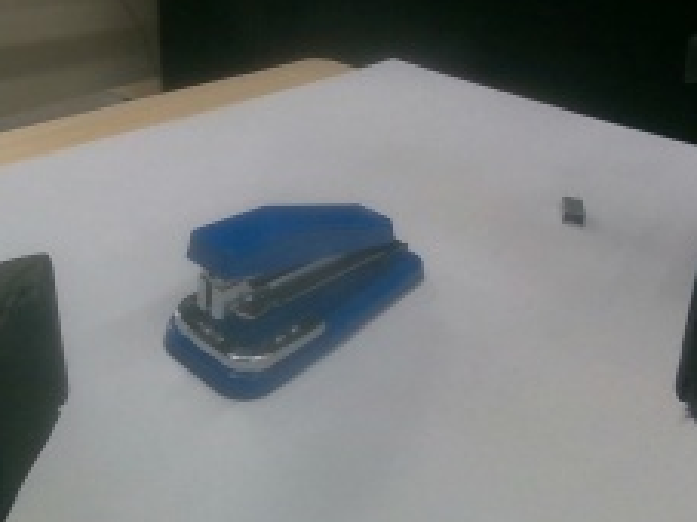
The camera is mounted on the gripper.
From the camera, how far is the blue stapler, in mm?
~295 millimeters.
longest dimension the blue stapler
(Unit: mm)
~114 millimeters.
